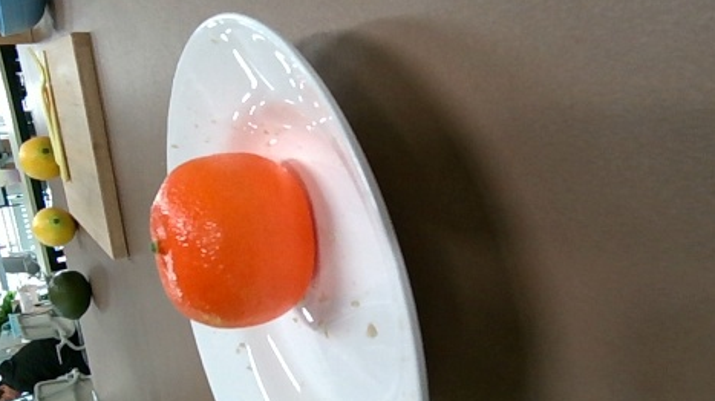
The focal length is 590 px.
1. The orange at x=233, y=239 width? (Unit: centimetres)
Roughly 6.3 centimetres
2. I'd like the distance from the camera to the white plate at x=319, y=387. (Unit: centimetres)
Roughly 27.2 centimetres
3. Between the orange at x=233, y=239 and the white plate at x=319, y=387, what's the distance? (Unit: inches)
Roughly 3.5 inches
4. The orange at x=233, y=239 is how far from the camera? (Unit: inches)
Roughly 8.6 inches
